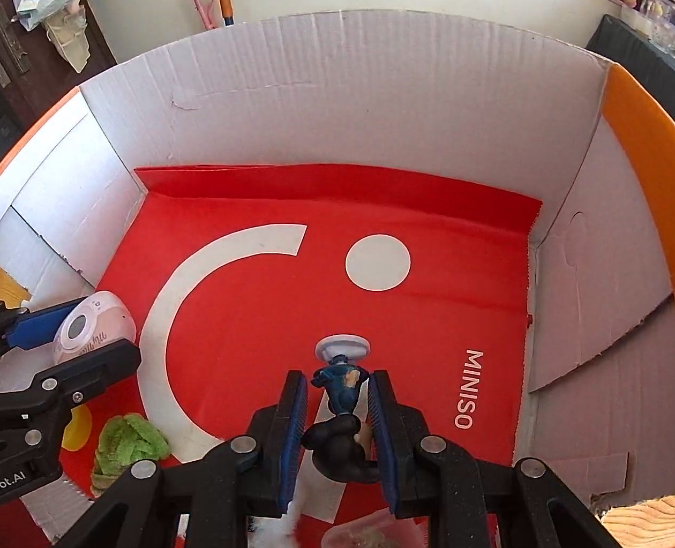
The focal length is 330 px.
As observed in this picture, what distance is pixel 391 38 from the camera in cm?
10.2

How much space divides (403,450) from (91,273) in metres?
0.218

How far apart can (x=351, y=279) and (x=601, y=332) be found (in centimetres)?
11.3

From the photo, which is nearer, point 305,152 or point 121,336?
point 121,336

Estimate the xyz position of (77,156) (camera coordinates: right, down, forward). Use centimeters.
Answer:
(-16.4, -7.8, 15.2)

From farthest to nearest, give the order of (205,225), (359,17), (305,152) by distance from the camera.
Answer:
(205,225)
(305,152)
(359,17)

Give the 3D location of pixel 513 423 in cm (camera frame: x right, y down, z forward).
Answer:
(7.3, 6.0, 11.2)

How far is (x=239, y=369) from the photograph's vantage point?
14.3cm

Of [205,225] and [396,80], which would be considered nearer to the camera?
[396,80]

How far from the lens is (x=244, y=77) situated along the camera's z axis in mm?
133

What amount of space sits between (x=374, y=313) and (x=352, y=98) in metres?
0.097

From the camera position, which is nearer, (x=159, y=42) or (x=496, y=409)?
(x=496, y=409)

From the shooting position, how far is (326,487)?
0.360 ft

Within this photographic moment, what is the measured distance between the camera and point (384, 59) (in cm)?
11.1

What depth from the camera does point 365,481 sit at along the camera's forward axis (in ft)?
0.290

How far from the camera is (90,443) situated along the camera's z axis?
12.2cm

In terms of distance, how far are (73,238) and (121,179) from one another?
0.057m

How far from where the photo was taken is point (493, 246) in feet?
0.506

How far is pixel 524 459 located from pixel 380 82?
0.140m

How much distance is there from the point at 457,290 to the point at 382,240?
45mm

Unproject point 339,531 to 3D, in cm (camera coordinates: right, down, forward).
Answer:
(0.1, 8.9, 8.9)

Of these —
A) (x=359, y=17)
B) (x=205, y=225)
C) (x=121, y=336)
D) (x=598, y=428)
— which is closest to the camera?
(x=598, y=428)

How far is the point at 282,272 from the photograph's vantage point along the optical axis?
6.60 inches
